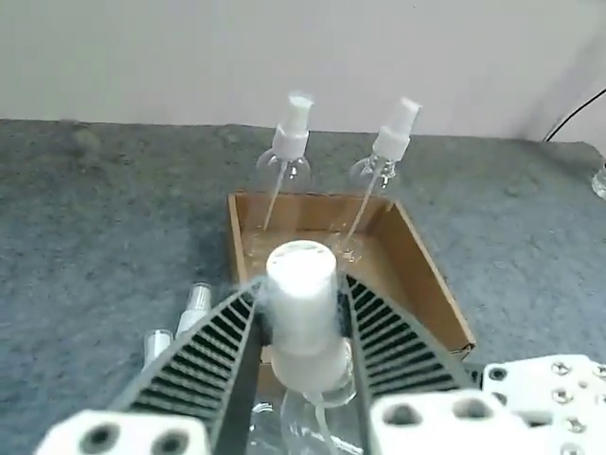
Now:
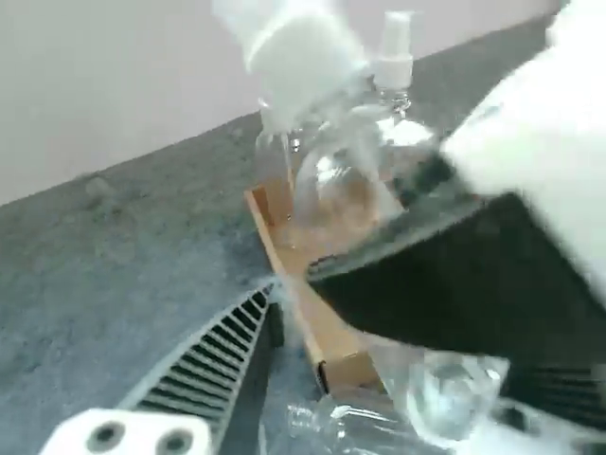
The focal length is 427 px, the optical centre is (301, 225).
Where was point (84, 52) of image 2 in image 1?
out of view
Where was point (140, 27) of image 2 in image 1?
out of view
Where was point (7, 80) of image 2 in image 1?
out of view
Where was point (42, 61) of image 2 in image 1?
out of view
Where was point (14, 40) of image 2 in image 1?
out of view
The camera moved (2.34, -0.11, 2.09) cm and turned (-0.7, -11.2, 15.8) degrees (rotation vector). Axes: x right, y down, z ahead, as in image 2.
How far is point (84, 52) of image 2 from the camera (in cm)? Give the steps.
In image 1: out of view, so can't triangulate
Depth ≈ 44.6 cm
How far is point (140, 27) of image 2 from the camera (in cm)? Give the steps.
In image 1: out of view, so can't triangulate
Depth ≈ 44.7 cm
